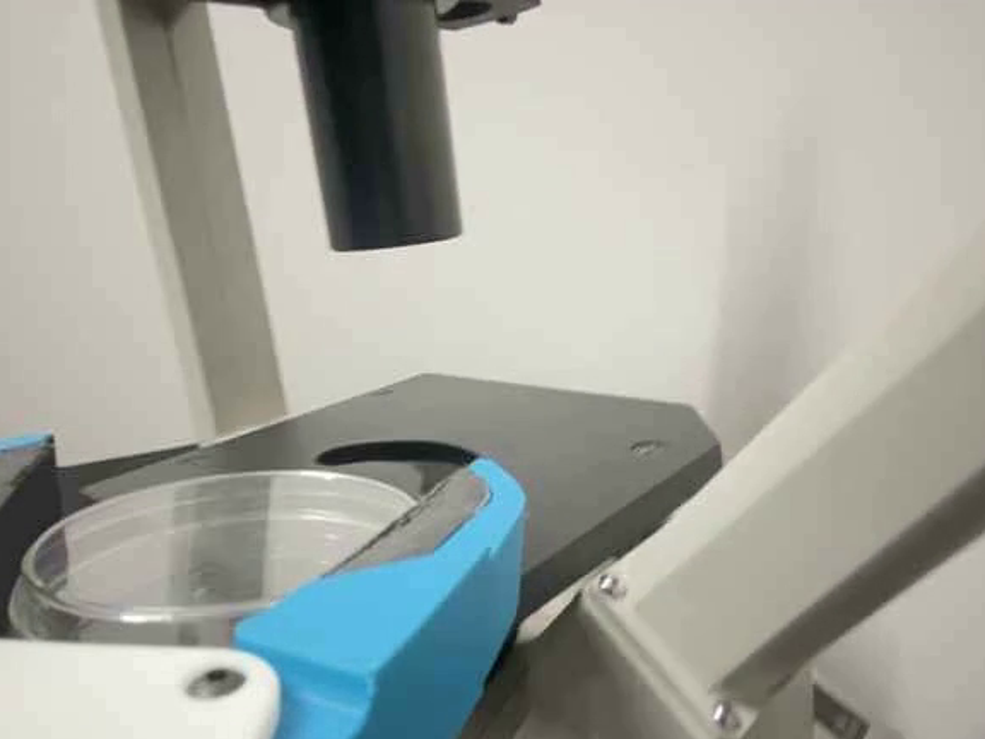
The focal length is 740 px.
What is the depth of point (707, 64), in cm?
36.6
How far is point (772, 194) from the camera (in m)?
0.360
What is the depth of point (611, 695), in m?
0.196
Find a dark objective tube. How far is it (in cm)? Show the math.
Pixel: (370, 52)
Endpoints: (312, 127), (447, 110)
Size in pixels = sqrt((447 - 312)^2 + (127 - 110)^2) = 136 px
True size: about 4.2 cm
Depth = focal length * true size / size in pixels = 740 * 4.2 / 136 = 22.9 cm
